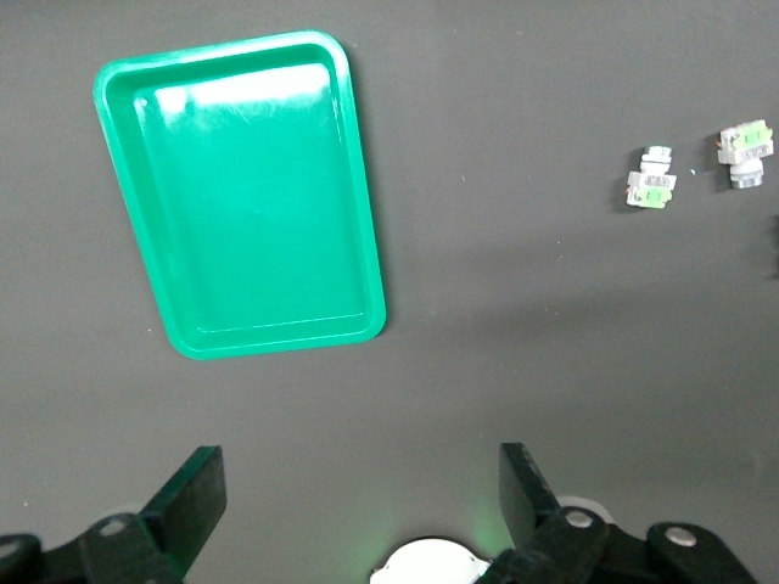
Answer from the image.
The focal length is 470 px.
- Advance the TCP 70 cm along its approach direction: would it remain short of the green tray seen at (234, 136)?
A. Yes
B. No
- B
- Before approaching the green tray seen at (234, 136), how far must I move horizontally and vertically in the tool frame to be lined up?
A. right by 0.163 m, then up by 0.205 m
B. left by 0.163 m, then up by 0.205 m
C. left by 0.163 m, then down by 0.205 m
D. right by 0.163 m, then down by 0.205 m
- B
